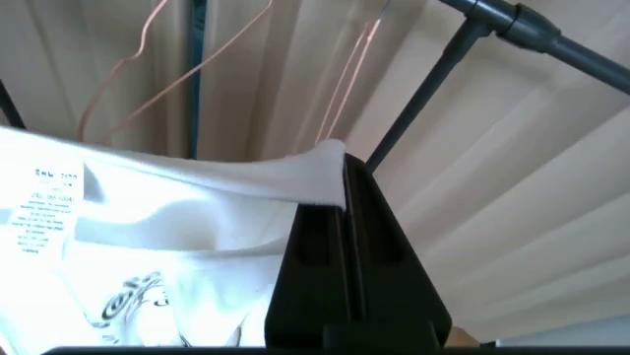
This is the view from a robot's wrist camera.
How far is the point at [443, 255] from the point at [589, 28]?
(A) 213.3cm
(B) 368.5cm
(C) 123.4cm
(D) 71.4cm

(D)

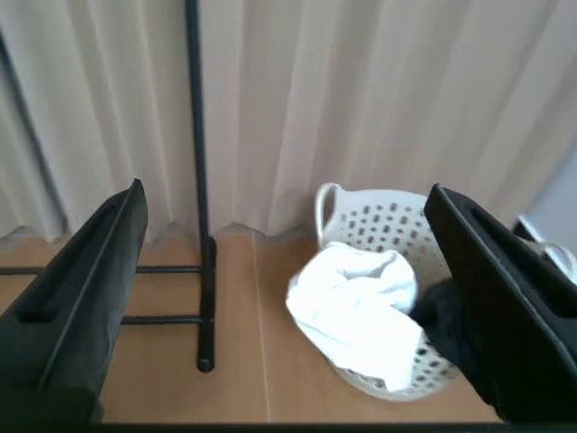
How far is the point at [156, 181] from the point at [245, 194]?
(A) 91.0cm
(B) 48.1cm
(C) 25.4cm

(C)

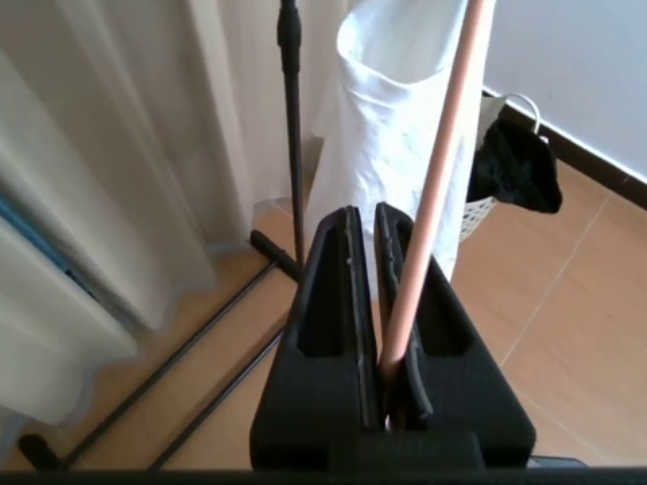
How far is the point at [487, 235] from the point at [608, 330]?
(A) 43.0cm
(B) 89.6cm
(C) 186.7cm
(D) 389.2cm

(A)

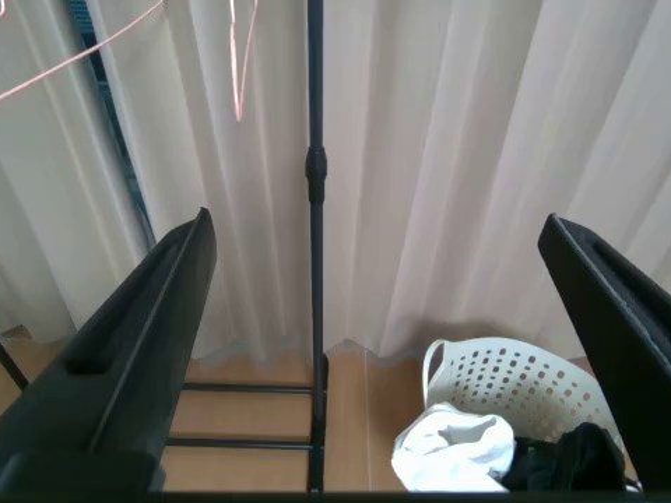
How far is the point at [517, 38] from the point at [85, 208]?
(A) 421.1cm
(B) 96.3cm
(C) 157.4cm
(D) 257.5cm

(B)

